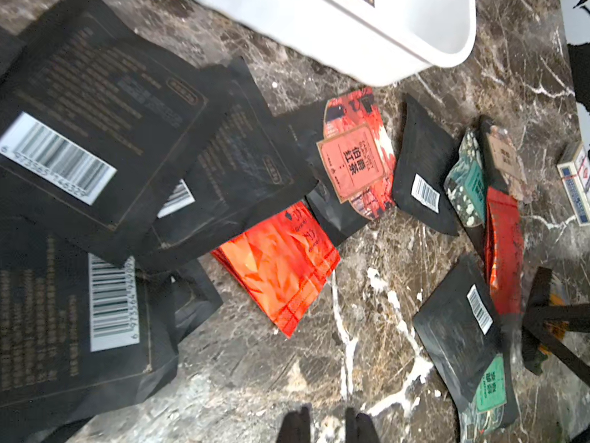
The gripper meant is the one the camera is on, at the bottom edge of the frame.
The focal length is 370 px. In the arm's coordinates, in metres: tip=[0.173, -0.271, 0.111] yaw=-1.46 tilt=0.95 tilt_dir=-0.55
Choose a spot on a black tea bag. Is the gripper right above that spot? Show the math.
Black tea bag: pixel (83, 140)
Spot straight below the gripper: (197, 378)
Error right in the picture ≈ -0.055 m
Error up in the picture ≈ 0.088 m
Picture right, in the arm's axes = (cos(yaw), sin(yaw)) = (cos(-1.46), sin(-1.46)) = (0.111, -0.994)
Picture up, in the arm's axes = (-sin(yaw), cos(yaw)) = (0.994, 0.111)
Move = error right · picture right + error up · picture up = -0.055 · (0.111, -0.994) + 0.088 · (0.994, 0.111) = (0.081, 0.064) m
New position = tip + move = (0.173, -0.271) + (0.081, 0.064) = (0.254, -0.207) m
Distance to move = √(0.081² + 0.064²) = 0.103 m
Lined up (within 0.02 m)? 0.103 ≥ 0.02, so no
